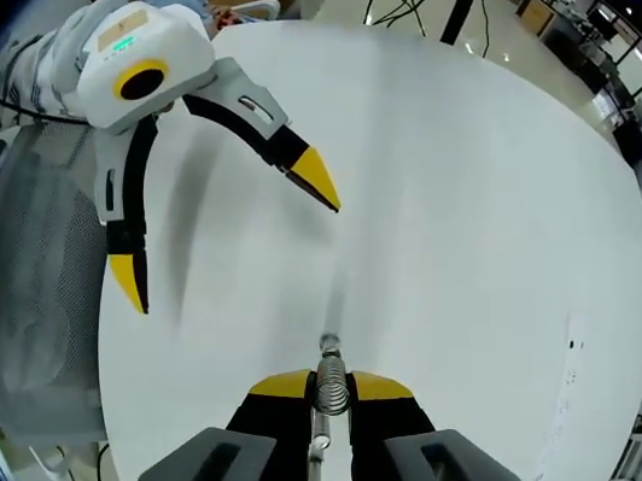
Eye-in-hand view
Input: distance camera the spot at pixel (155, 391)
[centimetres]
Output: about 18.2 centimetres
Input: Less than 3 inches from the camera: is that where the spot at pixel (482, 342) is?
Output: no
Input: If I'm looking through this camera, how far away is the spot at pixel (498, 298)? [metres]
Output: about 0.208 metres
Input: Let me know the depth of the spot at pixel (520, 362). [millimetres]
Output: about 189 millimetres
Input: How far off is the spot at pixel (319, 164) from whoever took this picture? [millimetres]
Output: about 162 millimetres
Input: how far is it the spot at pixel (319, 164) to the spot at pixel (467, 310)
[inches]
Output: about 7.2 inches
